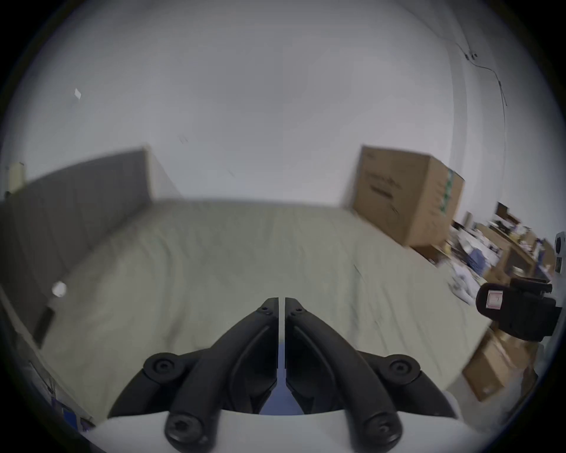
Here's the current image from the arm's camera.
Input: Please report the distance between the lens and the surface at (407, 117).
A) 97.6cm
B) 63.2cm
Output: A
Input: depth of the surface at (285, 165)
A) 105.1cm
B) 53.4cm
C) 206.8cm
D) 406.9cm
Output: A
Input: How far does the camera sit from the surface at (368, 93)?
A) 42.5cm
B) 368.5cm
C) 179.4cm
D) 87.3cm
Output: D
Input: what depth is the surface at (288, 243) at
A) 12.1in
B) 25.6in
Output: B
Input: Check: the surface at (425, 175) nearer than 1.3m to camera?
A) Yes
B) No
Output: A
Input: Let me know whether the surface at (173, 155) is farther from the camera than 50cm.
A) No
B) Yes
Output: B
